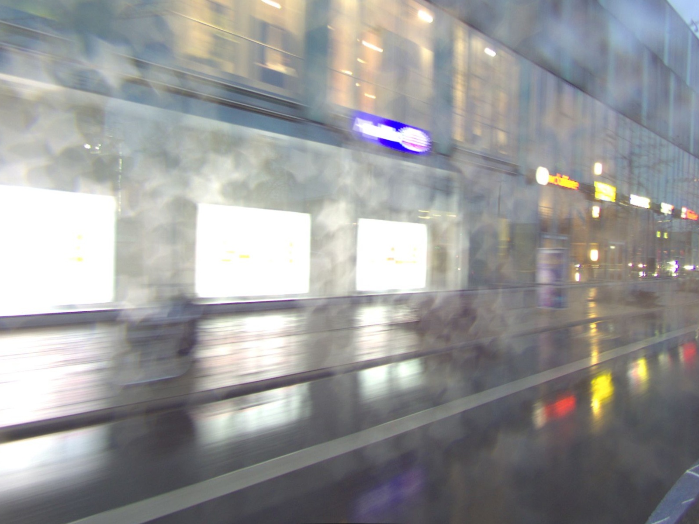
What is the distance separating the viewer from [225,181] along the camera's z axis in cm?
1070

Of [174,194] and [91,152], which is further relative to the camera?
[174,194]

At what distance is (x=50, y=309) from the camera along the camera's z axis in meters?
7.78

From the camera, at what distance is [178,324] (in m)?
5.66

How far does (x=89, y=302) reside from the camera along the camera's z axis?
8077 millimetres

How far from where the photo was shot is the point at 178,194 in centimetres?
921

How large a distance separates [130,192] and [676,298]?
19044mm

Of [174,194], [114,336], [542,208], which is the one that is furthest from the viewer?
[542,208]

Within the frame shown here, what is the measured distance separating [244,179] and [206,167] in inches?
43.3

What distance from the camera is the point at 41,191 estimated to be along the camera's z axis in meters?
8.41

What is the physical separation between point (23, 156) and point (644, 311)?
53.5ft

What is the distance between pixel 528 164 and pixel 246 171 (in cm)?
1192

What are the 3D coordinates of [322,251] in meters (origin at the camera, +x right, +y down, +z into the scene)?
(-1.51, -0.57, 24.29)

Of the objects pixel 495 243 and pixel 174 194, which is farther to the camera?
pixel 495 243

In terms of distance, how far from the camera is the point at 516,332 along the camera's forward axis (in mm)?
8699

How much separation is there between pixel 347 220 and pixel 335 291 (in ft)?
6.30

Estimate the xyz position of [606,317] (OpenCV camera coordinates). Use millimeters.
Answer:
(6809, 1407, 11456)

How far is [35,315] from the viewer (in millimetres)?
7585

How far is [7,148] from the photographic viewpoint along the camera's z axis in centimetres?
820

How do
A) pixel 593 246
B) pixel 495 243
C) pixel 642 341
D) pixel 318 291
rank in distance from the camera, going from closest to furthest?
1. pixel 642 341
2. pixel 318 291
3. pixel 495 243
4. pixel 593 246

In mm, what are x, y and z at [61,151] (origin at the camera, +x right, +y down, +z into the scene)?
(-5130, -1899, 7752)

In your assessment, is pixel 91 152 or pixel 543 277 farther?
pixel 543 277

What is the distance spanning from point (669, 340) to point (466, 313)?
3845 millimetres
